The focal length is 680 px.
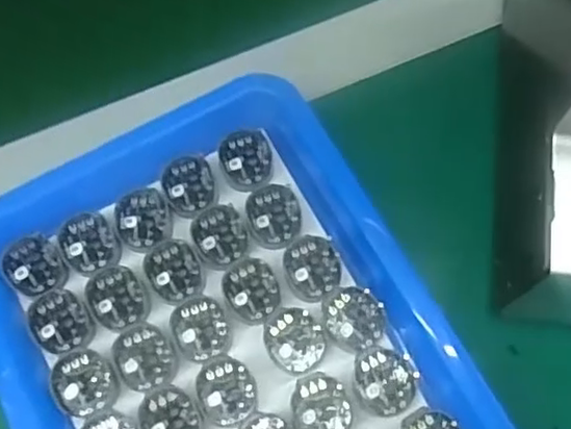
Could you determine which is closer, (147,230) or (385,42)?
(147,230)

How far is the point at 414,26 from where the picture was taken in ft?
1.17

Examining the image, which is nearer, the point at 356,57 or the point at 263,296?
the point at 263,296

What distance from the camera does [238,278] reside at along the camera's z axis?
0.30m

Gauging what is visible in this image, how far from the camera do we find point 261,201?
31.6cm

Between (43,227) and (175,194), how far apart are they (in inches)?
2.38

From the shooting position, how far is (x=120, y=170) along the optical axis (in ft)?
1.05

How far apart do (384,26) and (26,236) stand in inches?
8.11

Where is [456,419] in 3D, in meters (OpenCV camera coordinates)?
(0.070, 0.084, 0.277)

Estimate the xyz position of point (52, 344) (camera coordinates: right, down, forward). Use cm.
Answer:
(-10.0, 5.6, 29.6)

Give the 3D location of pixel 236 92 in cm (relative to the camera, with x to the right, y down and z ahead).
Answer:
(-2.3, -5.7, 32.1)

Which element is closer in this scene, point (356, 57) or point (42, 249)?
point (42, 249)

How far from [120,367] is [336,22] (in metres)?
0.20

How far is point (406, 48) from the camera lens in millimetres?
355

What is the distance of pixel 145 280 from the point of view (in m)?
0.30

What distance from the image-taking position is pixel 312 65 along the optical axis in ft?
1.15

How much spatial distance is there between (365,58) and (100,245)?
163 mm

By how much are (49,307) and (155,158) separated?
82 mm

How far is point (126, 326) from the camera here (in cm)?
29.9

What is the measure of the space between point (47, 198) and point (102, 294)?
0.166 ft

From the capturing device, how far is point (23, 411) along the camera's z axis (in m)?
0.28
